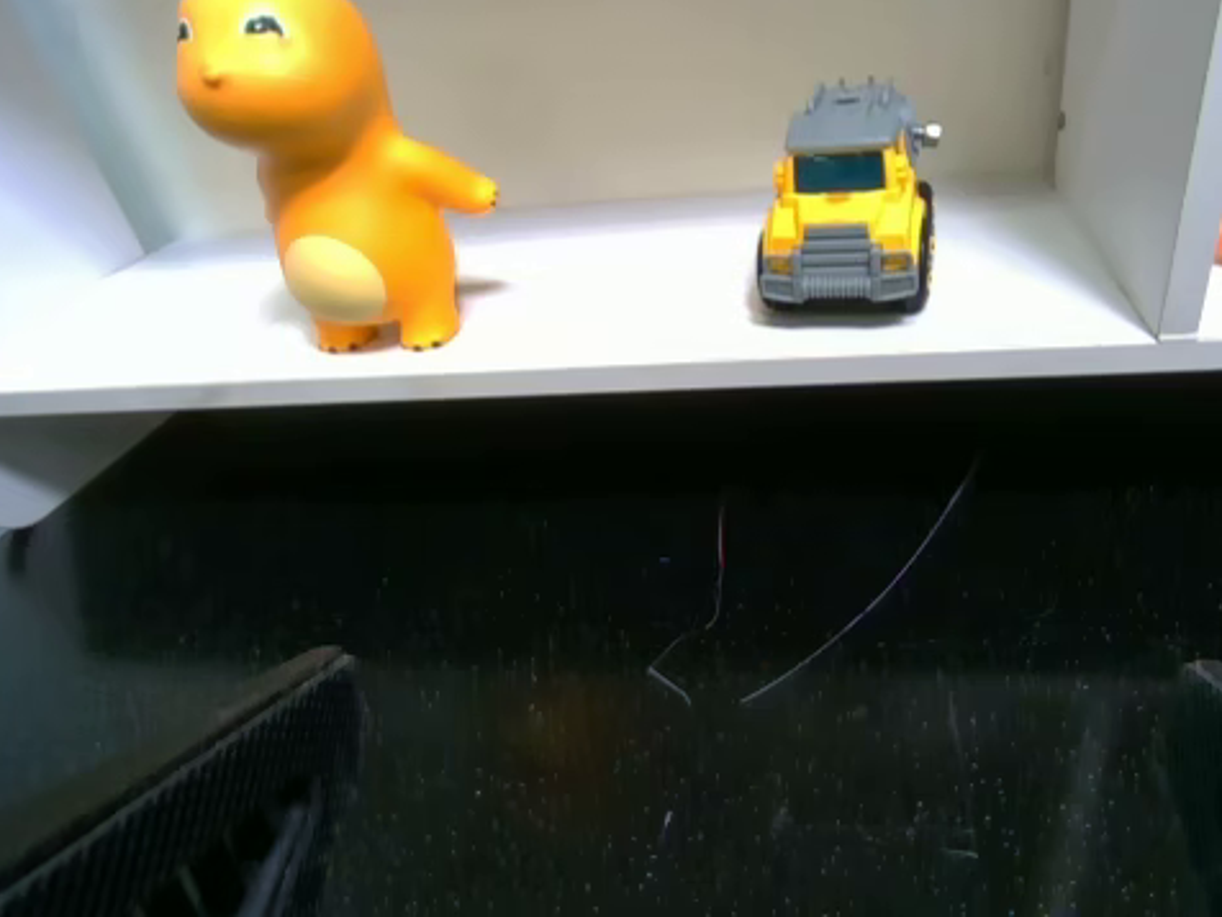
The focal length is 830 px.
> Is the yellow toy truck too wide to fit in the gripper, which opens to 0.1 metres?
nope
> Horizontal direction for moving the orange animal toy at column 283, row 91 to the yellow toy truck? (left/right)
right
